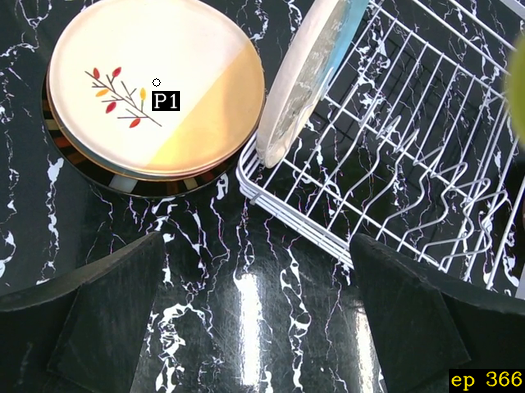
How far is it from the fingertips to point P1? Around 24.7 cm
